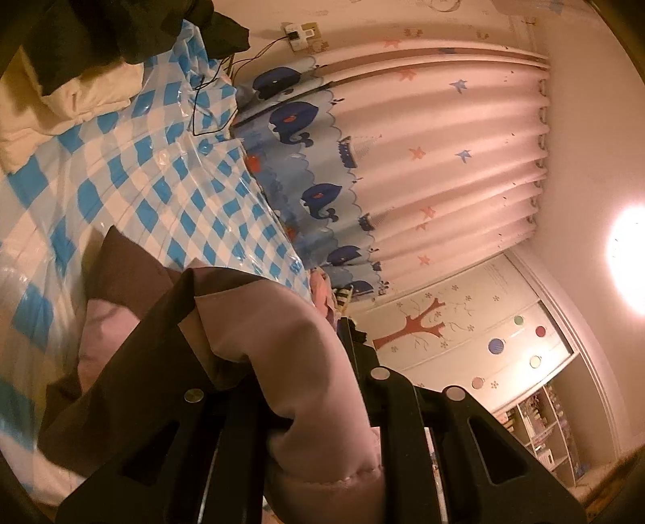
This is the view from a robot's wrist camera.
In this image, the depth of the point at column 195, row 132 is roughly 23 inches.
From the camera's viewpoint, the closer of the bed seen at column 132, row 190 and the garment seen at column 282, row 346 is the garment.
The straight-line distance between the bed seen at column 132, row 190 and the garment seen at column 282, row 346 is 17 inches.
